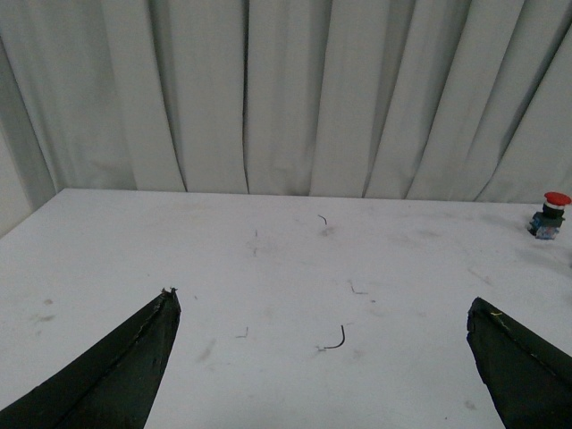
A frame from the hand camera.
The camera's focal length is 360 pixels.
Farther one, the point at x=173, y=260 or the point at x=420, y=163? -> the point at x=420, y=163
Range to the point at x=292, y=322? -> 17.1 in
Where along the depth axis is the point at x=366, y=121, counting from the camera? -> 23.9 in
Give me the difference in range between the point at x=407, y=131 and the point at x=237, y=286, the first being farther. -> 5.2 in
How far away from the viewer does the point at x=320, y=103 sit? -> 23.4 in
